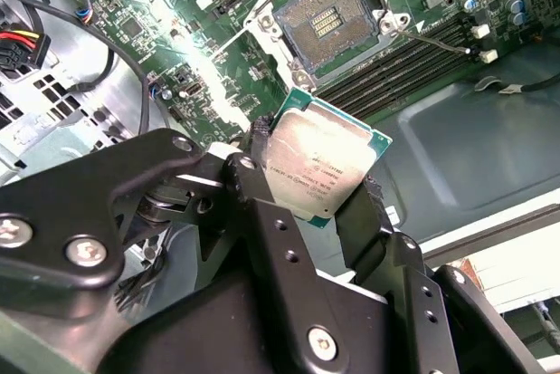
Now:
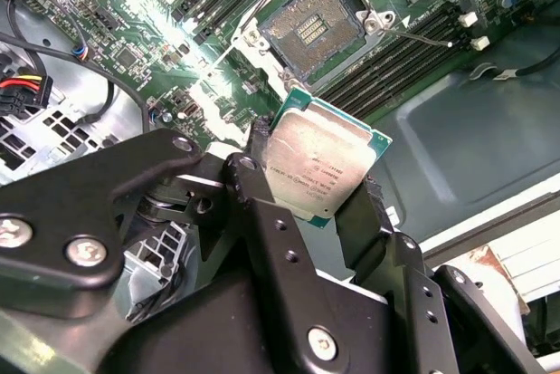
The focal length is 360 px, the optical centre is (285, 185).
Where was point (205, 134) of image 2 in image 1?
[204, 116]
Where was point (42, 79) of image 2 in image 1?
[39, 37]
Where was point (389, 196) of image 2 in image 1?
[389, 195]
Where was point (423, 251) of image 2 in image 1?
[424, 251]
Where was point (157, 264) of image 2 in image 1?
[141, 245]
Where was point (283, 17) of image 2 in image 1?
[300, 6]
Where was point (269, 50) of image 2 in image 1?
[281, 37]
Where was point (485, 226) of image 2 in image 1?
[488, 231]
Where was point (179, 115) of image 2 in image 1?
[180, 94]
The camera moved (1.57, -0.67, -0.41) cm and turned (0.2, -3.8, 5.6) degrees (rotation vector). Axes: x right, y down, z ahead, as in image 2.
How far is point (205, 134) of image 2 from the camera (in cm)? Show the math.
Same point in image 1: (204, 116)
Lens distortion: small
With the camera's turn undone = (204, 116) rotated by (-0.2, 3.8, -5.6) degrees = (223, 125)
Disparity in x = 223 − 205 = 18 px
Pixels from centre = 223 − 285 = -62 px
Depth = (focal length × move right − pixels from centre × move ahead) / disparity = (360 × 1.57 − (-62) × (-0.41)) / 18 = (565.2 − 25.42) / 18 = 539.78 / 18 = 30.0 cm
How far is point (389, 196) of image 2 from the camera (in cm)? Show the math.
Same point in image 1: (389, 195)
Lens distortion: small
With the camera's turn undone = (389, 195) rotated by (-0.2, 3.8, -5.6) degrees = (416, 185)
Disparity in x = 416 − 389 = 27 px
Pixels from centre = 416 − 285 = 131 px
Depth = (focal length × move right − pixels from centre × move ahead) / disparity = (360 × 1.57 − 131 × (-0.41)) / 27 = (565.2 − (-53.71)) / 27 = 618.91 / 27 = 22.9 cm
